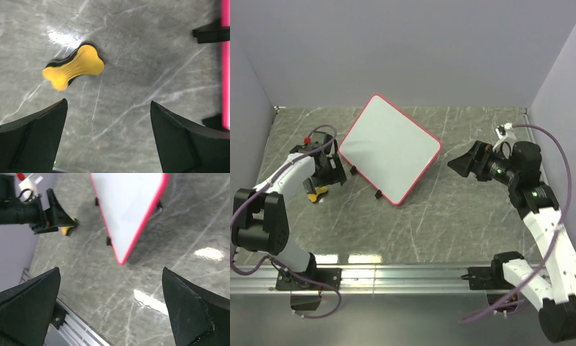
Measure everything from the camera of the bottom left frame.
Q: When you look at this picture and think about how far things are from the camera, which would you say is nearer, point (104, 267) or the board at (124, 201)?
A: board at (124, 201)
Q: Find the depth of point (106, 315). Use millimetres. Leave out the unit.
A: 480
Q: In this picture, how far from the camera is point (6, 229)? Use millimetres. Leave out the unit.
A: 743
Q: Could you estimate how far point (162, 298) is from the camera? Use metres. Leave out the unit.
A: 0.385
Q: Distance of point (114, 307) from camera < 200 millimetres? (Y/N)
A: N
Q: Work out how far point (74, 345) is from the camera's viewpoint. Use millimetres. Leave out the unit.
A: 541
